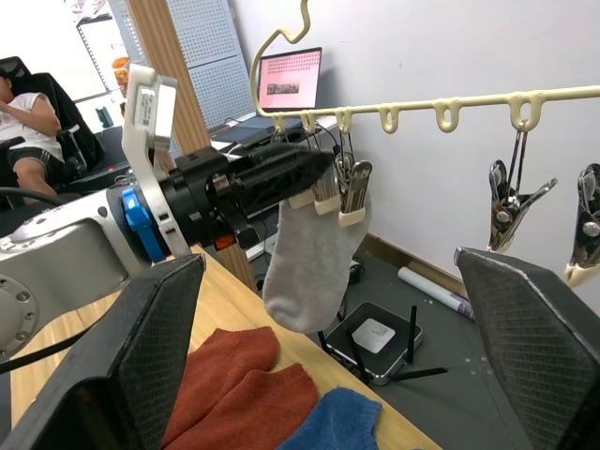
Judging by eye, the point at (292, 236) is 31.3 cm from the camera.
As the crow flies, the point at (292, 236) to the point at (248, 204) is 9.2 cm.
The image puts the point at (214, 353) at a depth of 42.6 cm.
Looking through the camera, the point at (21, 404) is about 43.9 cm away.
Out of the point at (248, 204) and the point at (99, 331), the one further from the camera is the point at (248, 204).
In the real scene, the point at (99, 331) and the point at (191, 210) are separated by 15.6 cm, point to point.
